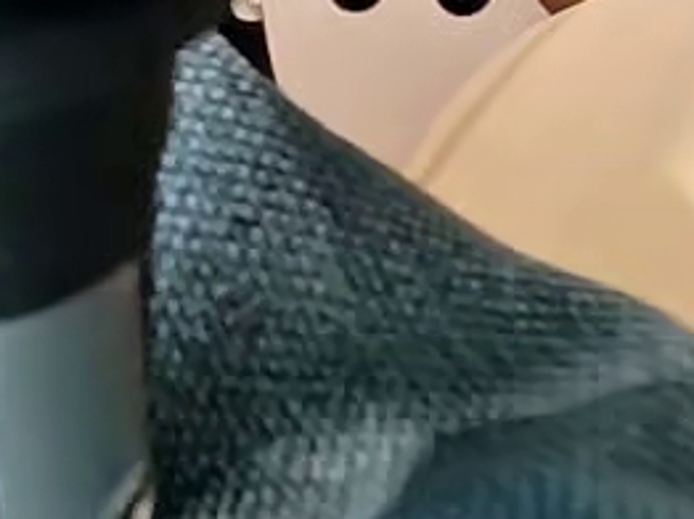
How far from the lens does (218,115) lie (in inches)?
4.02

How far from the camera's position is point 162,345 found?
3.78 inches

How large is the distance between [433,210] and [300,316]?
0.072 ft

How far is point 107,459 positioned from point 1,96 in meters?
0.037

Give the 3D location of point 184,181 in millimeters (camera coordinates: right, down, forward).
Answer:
(-20, -9, 100)

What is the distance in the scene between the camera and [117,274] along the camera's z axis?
0.068 m

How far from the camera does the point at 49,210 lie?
0.195ft

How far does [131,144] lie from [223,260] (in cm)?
3.9

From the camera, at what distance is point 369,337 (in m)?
0.099

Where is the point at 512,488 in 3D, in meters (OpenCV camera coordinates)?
(0.017, 0.023, 0.091)

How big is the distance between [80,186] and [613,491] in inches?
2.45

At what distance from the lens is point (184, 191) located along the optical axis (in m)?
0.100

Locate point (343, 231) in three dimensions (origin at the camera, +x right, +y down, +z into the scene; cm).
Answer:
(0.0, -0.3, 10.1)

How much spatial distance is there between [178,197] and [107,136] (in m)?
0.041

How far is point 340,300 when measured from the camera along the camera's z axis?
100mm

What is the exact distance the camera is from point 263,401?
0.315ft

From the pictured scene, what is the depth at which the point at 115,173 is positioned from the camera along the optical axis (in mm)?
61
